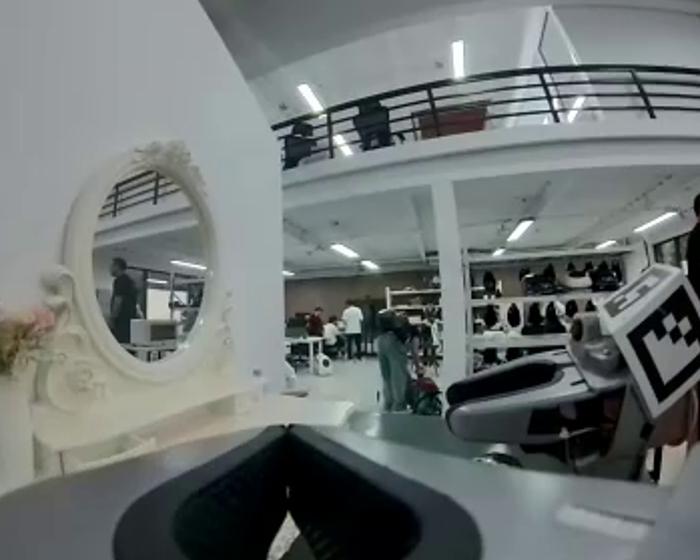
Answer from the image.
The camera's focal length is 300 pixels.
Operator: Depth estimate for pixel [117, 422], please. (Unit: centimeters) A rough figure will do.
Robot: Around 49 centimeters.
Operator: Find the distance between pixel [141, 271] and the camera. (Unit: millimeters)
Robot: Around 710 millimeters.
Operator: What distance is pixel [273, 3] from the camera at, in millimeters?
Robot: Around 3007 millimeters.
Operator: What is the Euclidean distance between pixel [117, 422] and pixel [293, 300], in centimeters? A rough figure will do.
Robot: Around 610 centimeters.
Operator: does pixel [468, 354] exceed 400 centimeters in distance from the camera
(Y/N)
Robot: N.
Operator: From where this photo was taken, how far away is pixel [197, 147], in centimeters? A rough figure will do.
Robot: Around 93 centimeters.
